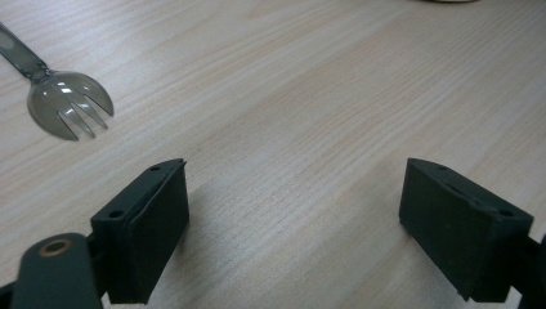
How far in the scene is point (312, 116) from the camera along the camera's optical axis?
130 mm

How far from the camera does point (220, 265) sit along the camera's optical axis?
98 mm

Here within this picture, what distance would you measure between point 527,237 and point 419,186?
0.088 feet

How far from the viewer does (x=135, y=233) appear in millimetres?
61

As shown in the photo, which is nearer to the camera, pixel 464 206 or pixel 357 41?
pixel 464 206

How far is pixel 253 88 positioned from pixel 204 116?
0.028 m

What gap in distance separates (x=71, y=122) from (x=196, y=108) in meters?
0.056

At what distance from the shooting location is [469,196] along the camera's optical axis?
67 mm

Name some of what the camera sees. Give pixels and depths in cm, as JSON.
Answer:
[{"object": "spork", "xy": [61, 102], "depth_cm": 12.8}]

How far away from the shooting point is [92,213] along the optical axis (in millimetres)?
106

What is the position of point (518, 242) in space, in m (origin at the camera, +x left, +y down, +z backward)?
(-0.053, 0.019, -0.061)

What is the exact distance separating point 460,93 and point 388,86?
3.6cm

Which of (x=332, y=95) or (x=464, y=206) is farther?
(x=332, y=95)

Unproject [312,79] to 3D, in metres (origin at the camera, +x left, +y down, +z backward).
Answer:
(-0.020, -0.038, -0.141)

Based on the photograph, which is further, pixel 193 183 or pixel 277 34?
pixel 277 34

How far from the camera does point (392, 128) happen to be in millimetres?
128

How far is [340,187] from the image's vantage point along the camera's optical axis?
11.4 cm

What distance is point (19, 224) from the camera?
10.3 centimetres
